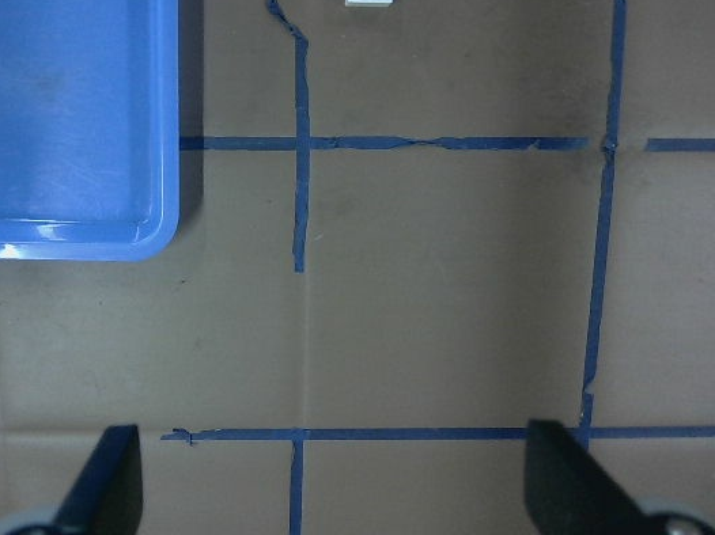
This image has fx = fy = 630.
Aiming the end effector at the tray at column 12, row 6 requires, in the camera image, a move up.
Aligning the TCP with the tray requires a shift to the left.
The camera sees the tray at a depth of 18 inches.
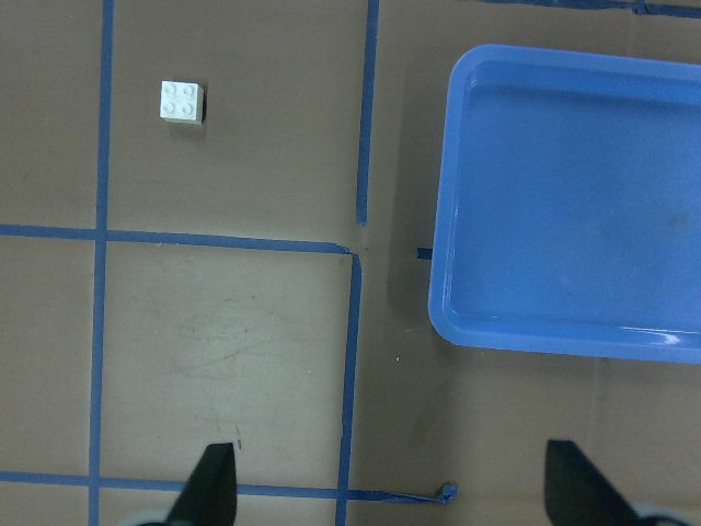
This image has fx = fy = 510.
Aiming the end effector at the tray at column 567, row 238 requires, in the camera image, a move up.
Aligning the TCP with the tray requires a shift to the right.
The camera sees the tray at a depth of 19 inches.
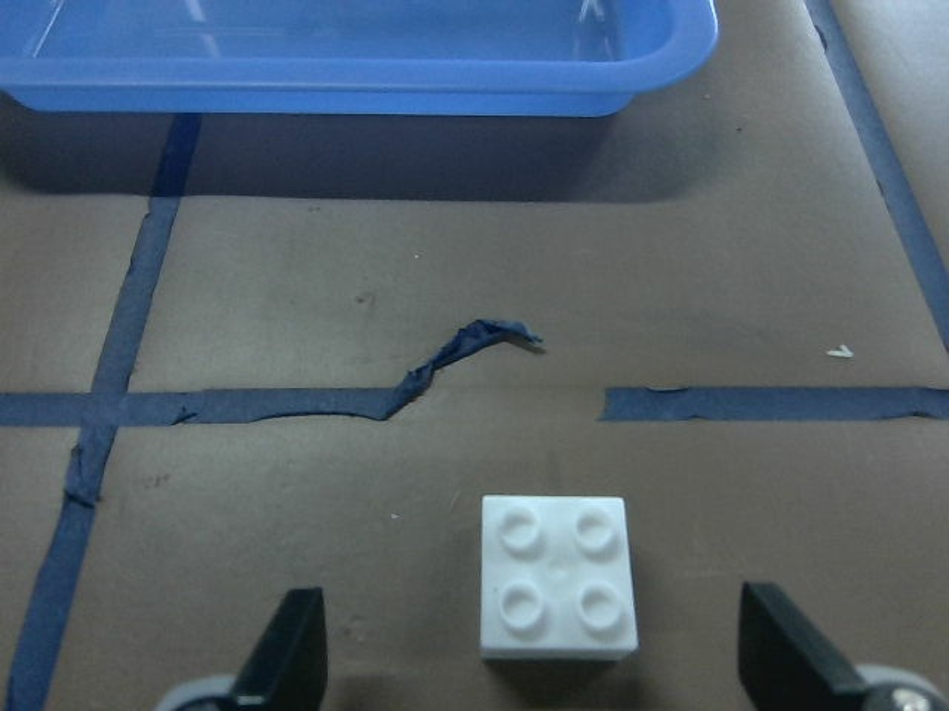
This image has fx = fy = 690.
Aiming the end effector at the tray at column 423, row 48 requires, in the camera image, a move up.
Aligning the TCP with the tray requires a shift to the left.
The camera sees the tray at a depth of 10 inches.
